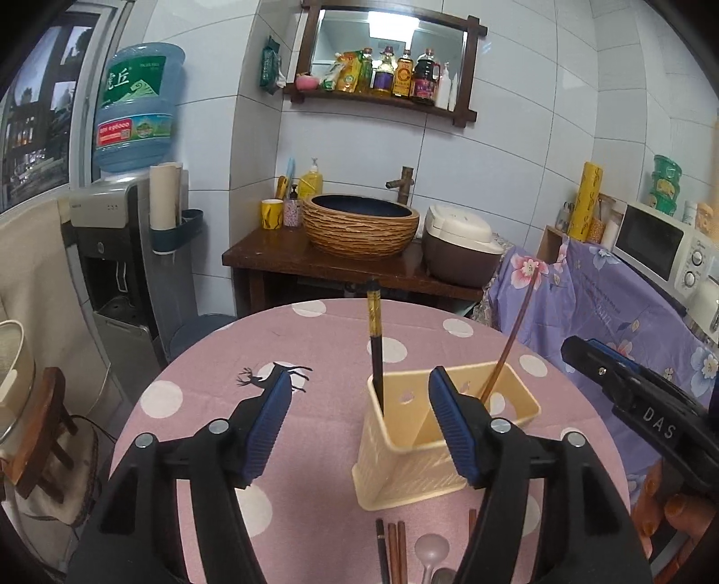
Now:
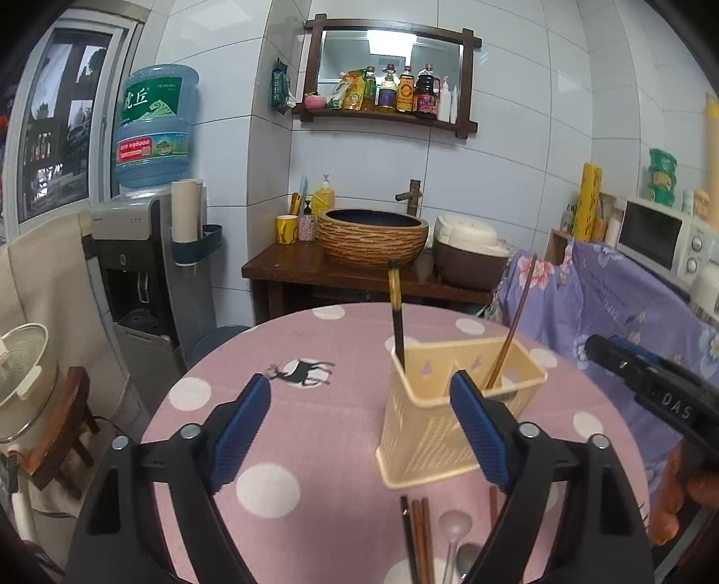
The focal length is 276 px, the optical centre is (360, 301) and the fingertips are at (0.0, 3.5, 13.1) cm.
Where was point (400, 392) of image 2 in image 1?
[376, 429]
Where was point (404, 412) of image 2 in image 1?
[379, 452]
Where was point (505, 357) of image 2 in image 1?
[496, 381]
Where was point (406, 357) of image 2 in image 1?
[384, 388]
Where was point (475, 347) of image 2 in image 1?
[463, 373]
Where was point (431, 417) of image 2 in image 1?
[406, 459]
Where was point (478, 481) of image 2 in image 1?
[457, 505]
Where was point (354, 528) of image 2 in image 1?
[328, 551]
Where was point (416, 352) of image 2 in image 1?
[395, 380]
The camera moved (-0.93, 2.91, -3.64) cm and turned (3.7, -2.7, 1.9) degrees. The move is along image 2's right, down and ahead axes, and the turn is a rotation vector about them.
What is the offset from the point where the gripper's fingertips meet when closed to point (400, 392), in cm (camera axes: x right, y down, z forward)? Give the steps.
In image 1: (376, 429)
Lens distortion: too large to triangulate
Estimated depth ≈ 20.8 cm
Right of the camera ≈ 3.2 cm
Down from the camera ≈ 7.2 cm
Offset = (right, down, depth) - fingertips = (3.2, 7.2, 20.8) - (0.0, 3.5, 13.1) = (3.2, 3.7, 7.7) cm
Is that point where the fingertips would close? no
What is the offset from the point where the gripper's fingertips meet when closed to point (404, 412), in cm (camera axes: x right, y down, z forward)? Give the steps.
In image 1: (379, 452)
Lens distortion: too large to triangulate
Estimated depth ≈ 20.3 cm
Right of the camera ≈ 3.5 cm
Down from the camera ≈ 8.8 cm
Offset = (right, down, depth) - fingertips = (3.5, 8.8, 20.3) - (0.0, 3.5, 13.1) = (3.5, 5.3, 7.2) cm
Is that point where the fingertips would close? no
